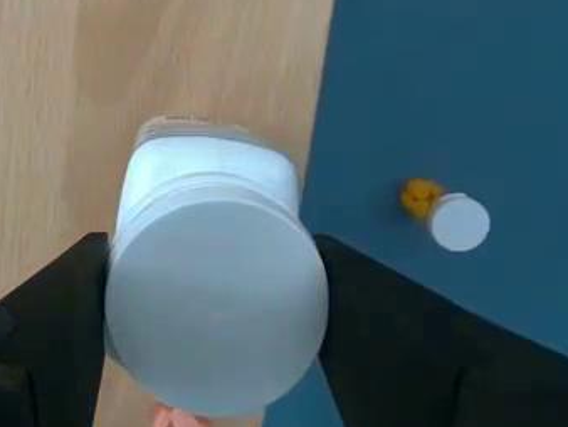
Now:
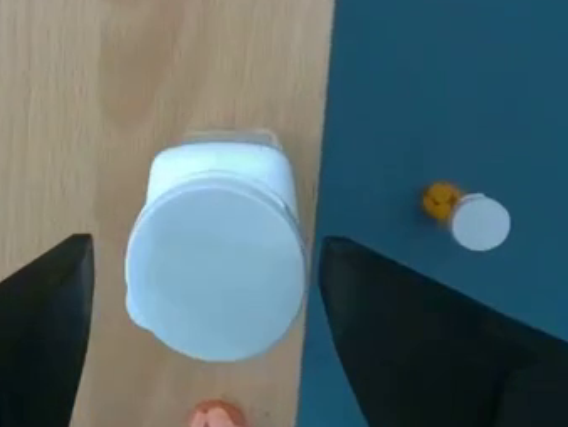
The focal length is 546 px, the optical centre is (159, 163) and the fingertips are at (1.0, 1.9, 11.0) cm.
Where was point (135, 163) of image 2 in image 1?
[110, 139]
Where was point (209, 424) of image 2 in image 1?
[173, 422]
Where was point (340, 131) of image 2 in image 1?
[324, 117]
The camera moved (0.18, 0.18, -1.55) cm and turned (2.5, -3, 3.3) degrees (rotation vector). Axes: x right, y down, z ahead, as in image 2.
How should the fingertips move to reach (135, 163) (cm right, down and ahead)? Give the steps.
Same point in image 1: (110, 139)
Lens distortion: small
Without the rotation = (110, 139) rotated by (-2.5, 3, -3.3) degrees = (138, 165)
Parallax in x = 138 − 135 = 3 px, too small to triangulate
Estimated depth ≈ 20.1 cm
Right of the camera = (x − centre x) × depth ÷ focal length = (135 − 159) × 20.1 ÷ 546 = -0.9 cm
Down from the camera = (y − centre y) × depth ÷ focal length = (163 − 163) × 20.1 ÷ 546 = 0.0 cm
Offset = (right, down, depth) − fingertips = (-0.9, 0.0, 20.1) − (1.0, 1.9, 11.0) = (-1.9, -1.9, 9.1) cm
Is that point where the fingertips would close? no
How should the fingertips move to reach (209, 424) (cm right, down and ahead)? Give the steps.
Same point in image 1: (173, 422)
Lens distortion: small
Without the rotation = (173, 422) rotated by (-2.5, 3, -3.3) degrees = (218, 451)
Parallax in y = 451 − 424 = 27 px
Pixels from centre = 451 − 163 = 288 px
Depth = (focal length × move down − pixels from centre × move ahead) ÷ parallax = (546 × 0.18 − 288 × (-1.55)) ÷ 27 = (98.28 − (-446.4)) ÷ 27 = 544.68 ÷ 27 = 20.2 cm
Right of the camera = (x − centre x) × depth ÷ focal length = (209 − 159) × 20.2 ÷ 546 = 1.8 cm
Down from the camera = (y − centre y) × depth ÷ focal length = (424 − 163) × 20.2 ÷ 546 = 9.7 cm
Offset = (right, down, depth) − fingertips = (1.8, 9.7, 20.2) − (1.0, 1.9, 11.0) = (0.8, 7.8, 9.2) cm
Is that point where the fingertips would close? no
